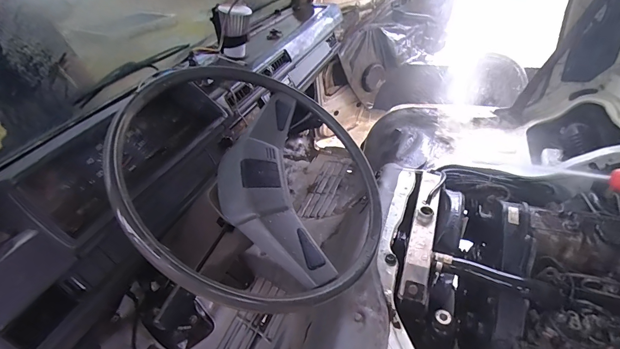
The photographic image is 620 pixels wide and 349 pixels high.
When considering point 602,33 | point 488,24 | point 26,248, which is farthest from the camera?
point 488,24

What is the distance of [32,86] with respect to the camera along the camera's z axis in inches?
21.99

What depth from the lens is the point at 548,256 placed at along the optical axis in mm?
798

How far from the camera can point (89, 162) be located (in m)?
0.559

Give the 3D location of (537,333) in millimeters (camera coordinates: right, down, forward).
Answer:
(503, 352, 742)

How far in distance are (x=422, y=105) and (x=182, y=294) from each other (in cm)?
121.6

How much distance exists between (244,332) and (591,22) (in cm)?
146.9

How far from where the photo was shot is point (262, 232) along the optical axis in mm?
450

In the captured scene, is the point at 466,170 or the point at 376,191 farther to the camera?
the point at 466,170

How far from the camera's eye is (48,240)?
438 millimetres

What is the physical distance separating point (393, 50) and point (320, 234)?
1.069 meters

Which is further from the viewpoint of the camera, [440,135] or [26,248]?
[440,135]

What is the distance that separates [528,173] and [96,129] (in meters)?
1.219

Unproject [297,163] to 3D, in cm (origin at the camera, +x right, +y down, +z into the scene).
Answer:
(-6.1, -5.5, 166.0)

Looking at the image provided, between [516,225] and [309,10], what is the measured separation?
3.562 ft

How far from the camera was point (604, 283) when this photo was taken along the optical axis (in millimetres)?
744

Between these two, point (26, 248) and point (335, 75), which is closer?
point (26, 248)

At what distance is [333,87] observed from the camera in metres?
1.747

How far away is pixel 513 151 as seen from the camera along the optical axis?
1.214 meters

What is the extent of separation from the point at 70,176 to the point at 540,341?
37.88 inches

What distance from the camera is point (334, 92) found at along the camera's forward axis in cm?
177.8

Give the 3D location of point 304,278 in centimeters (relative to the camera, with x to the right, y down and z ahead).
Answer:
(-0.6, 12.8, 41.5)

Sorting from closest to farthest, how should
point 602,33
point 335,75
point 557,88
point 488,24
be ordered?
point 602,33
point 557,88
point 335,75
point 488,24
